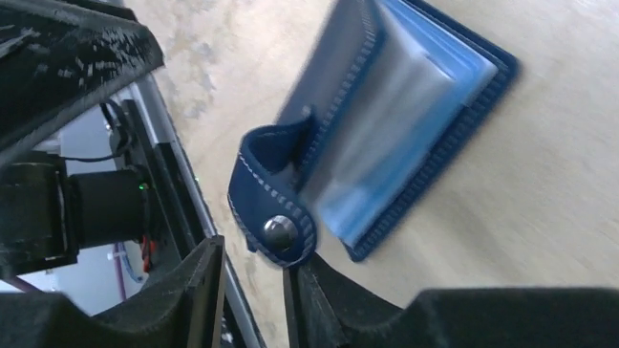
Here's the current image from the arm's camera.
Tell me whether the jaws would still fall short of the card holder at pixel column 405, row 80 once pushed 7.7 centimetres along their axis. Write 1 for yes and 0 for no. 0
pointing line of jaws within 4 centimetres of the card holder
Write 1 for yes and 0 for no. 0
